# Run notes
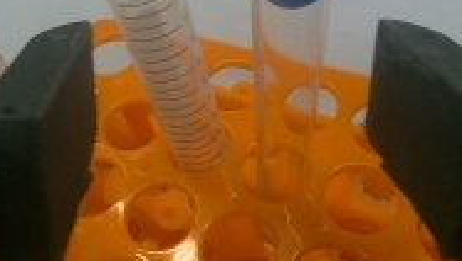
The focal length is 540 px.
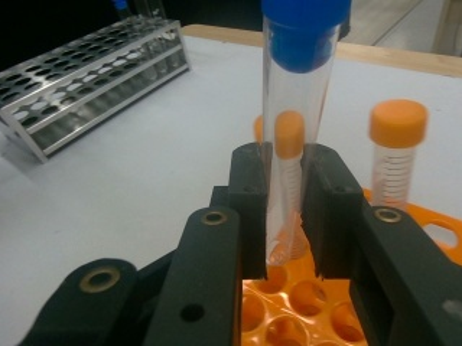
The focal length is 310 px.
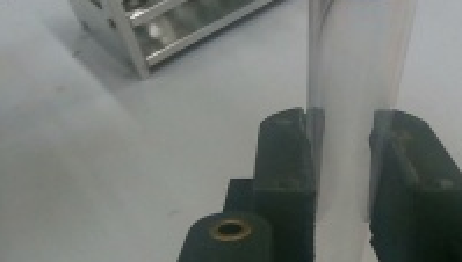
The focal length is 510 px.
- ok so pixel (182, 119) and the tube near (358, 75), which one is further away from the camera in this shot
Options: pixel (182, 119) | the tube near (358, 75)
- pixel (182, 119)
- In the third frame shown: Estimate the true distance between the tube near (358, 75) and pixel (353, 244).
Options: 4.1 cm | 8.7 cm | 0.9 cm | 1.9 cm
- 4.1 cm
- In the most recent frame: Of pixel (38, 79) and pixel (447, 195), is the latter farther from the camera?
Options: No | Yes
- No
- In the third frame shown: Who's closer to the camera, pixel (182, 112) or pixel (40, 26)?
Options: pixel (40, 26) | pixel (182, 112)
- pixel (182, 112)
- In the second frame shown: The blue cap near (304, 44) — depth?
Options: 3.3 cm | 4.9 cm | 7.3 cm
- 4.9 cm
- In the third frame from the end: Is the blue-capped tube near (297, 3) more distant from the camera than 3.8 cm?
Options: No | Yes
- Yes
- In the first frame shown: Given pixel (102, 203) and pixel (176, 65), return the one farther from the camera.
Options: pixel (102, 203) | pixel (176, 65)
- pixel (102, 203)
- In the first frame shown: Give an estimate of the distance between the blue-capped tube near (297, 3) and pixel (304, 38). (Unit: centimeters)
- 0.9 cm
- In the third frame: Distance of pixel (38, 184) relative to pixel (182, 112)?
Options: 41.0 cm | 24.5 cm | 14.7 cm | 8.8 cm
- 8.8 cm
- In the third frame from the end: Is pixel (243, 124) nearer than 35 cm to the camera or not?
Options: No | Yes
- Yes
